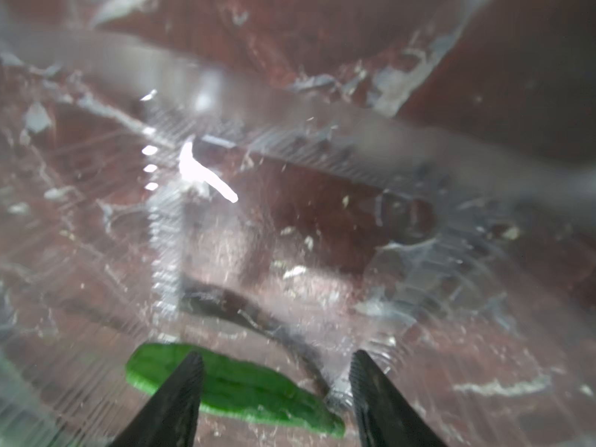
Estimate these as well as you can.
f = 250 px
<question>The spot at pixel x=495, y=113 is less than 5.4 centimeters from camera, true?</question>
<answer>no</answer>
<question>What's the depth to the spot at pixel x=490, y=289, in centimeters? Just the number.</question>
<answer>10.2</answer>
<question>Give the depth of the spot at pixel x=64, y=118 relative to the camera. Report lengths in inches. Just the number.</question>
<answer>3.8</answer>
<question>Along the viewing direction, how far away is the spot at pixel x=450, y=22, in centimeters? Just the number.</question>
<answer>7.5</answer>
